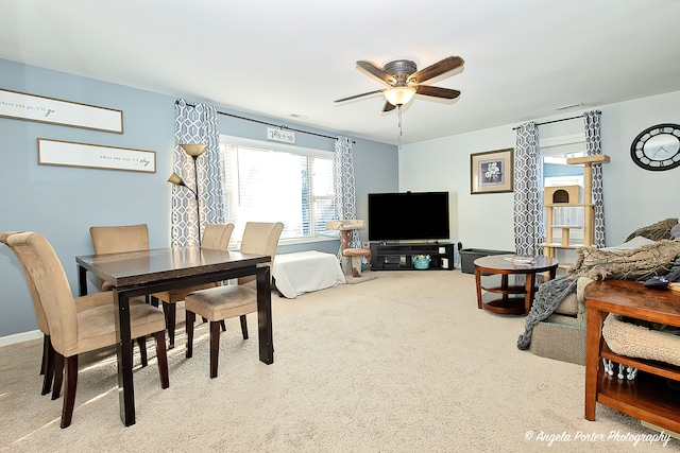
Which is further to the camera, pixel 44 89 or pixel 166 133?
pixel 166 133

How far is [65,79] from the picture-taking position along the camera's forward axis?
3.18 m

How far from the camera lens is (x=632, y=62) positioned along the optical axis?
321 centimetres

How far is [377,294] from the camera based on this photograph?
4.30m

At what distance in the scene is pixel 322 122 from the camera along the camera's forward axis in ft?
16.8

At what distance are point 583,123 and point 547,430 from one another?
4.56m

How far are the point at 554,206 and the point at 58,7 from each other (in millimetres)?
5419

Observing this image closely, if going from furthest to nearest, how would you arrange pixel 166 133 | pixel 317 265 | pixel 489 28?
pixel 317 265 → pixel 166 133 → pixel 489 28

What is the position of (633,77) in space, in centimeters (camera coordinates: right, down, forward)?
(308, -156, 361)

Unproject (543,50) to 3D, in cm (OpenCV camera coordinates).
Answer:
(174, -150, 293)

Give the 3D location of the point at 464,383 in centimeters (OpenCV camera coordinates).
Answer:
(76, 95, 208)

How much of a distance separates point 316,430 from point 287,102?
357 centimetres

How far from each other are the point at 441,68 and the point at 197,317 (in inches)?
129

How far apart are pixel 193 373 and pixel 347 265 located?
3542 millimetres

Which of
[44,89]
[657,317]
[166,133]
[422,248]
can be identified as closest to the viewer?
[657,317]

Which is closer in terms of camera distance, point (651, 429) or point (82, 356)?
point (651, 429)

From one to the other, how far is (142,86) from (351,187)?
3.29 m

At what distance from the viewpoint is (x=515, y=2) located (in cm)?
225

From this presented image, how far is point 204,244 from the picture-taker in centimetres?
343

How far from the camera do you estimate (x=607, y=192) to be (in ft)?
15.0

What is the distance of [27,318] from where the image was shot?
303 cm

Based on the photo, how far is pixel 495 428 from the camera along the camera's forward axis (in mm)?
1655

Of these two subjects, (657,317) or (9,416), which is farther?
(9,416)
